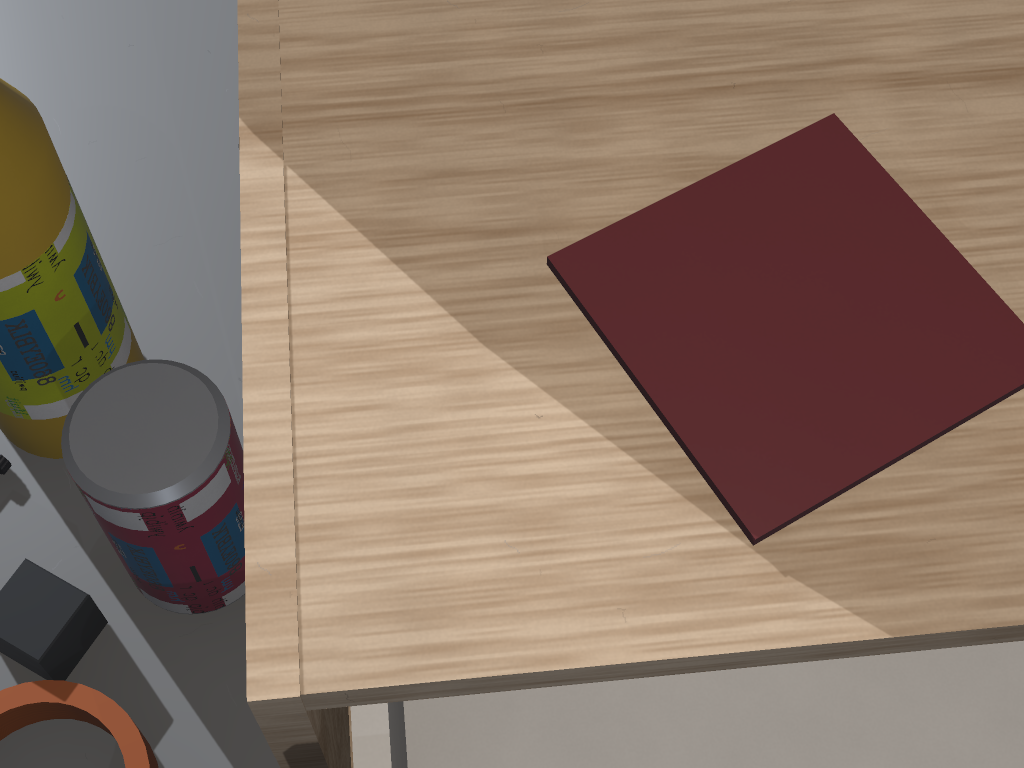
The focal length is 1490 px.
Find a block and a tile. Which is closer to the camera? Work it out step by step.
Block: pixel (46, 622), depth ≈ 63.2 cm
Tile: pixel (795, 323), depth ≈ 32.7 cm
Depths: 32.7 < 63.2
Closer to the camera: tile
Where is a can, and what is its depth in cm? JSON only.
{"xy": [163, 481], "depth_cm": 56.9}
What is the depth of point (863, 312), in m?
0.33
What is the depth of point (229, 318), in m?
0.75
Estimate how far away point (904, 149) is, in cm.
35.5
